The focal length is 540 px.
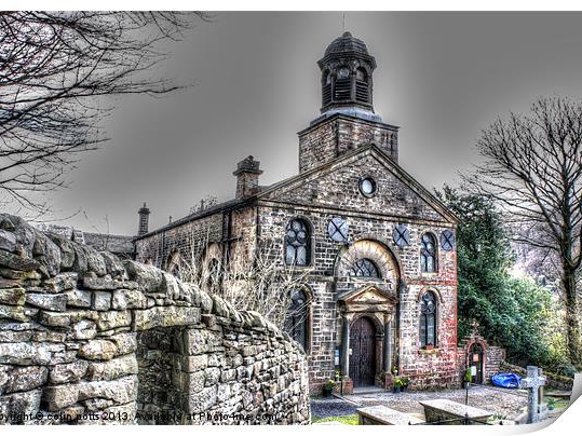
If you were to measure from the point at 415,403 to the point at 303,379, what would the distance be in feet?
19.1

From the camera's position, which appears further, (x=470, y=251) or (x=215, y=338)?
(x=470, y=251)

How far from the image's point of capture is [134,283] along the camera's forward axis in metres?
3.41

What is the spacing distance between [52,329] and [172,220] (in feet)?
22.8

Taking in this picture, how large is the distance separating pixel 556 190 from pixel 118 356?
668 centimetres

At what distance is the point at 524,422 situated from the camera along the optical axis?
6.79m

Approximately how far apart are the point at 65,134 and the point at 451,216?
36.5 feet

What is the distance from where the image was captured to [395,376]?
12.8 meters

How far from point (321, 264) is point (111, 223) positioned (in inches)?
256

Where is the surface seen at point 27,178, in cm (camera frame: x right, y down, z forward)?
(-221, -33, 457)

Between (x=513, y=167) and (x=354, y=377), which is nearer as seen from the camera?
(x=513, y=167)

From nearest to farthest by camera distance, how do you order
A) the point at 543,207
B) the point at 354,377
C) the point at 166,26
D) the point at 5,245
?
the point at 5,245 → the point at 166,26 → the point at 543,207 → the point at 354,377

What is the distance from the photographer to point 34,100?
14.7 feet

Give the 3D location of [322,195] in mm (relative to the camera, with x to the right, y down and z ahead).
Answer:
(712, -502, 12191)

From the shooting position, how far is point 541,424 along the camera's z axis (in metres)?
6.16

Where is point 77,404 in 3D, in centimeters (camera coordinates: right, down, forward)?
(-121, 105, 306)

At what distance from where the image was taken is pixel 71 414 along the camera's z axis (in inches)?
119

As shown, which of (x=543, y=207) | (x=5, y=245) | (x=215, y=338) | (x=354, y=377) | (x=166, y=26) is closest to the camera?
(x=5, y=245)

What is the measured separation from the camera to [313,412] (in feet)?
33.8

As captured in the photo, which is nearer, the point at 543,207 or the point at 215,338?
the point at 215,338

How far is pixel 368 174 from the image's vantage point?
509 inches

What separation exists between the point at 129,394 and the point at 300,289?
8636 millimetres

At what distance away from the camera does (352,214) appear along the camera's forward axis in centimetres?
1257
